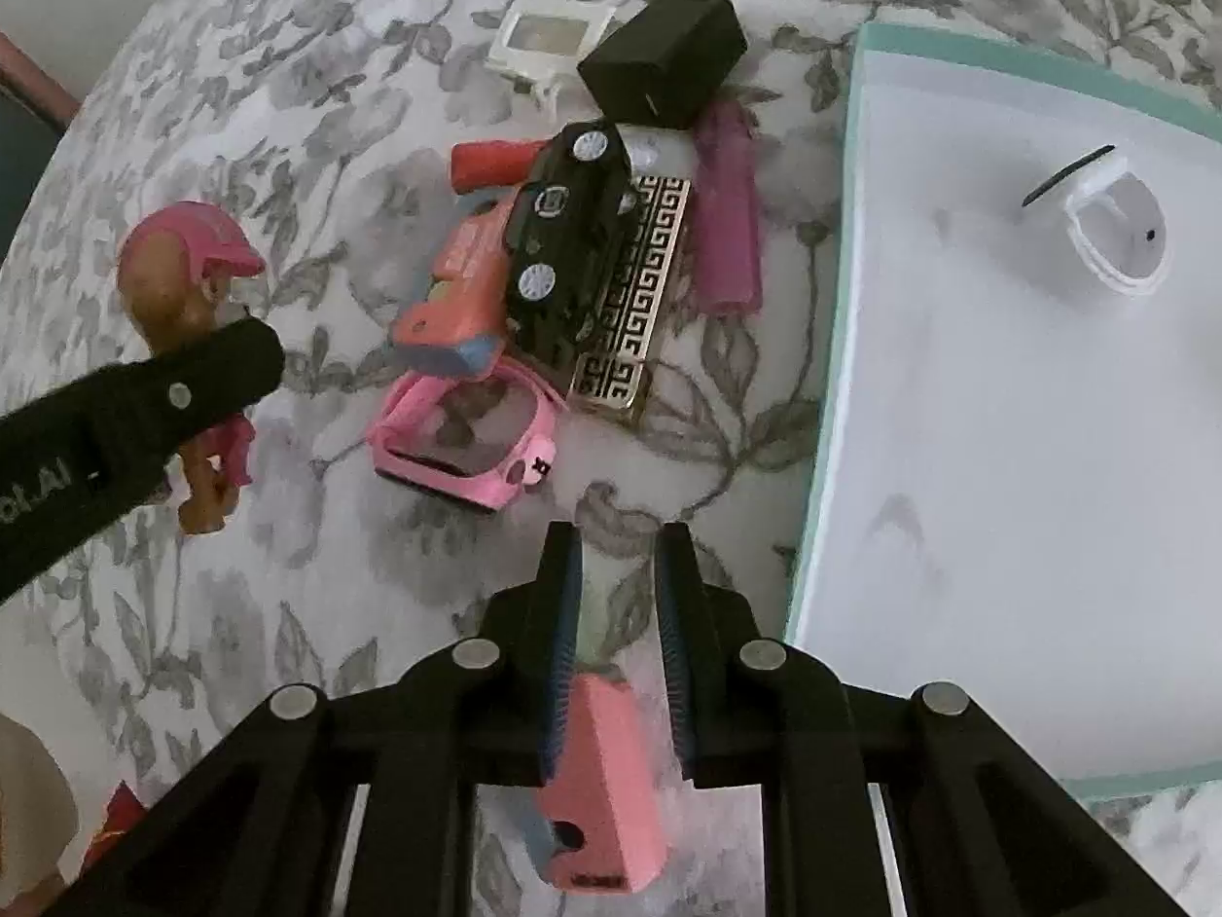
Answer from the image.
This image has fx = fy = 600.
**Looking at the gripper camera image, is the pink tube wider than 0.0086 m? Yes or no?**
Yes.

**Look at the pink tube: is the red cylinder to its left or its right in the photo?**
left

**Measured from the camera's view, what's the offset of the white tray at [1038, 476] from the red cylinder at [493, 162] in left/right, up/down and forward/back? I need it in m. A rough figure will do.**
0.17 to the right, 0.11 down, 0.06 back

**Going by the photo, to move the white tray at [1038, 476] to where the black toy car is, would you go right or left?**
left

**In the wrist camera image, does the pink toy need to be moved right or left to be at the black box at [668, 62]?**
right

**Taking the white tray at [1038, 476] as the reference point, is the black-and-gold patterned case at [634, 301] to the right or to the left in the picture?**
left

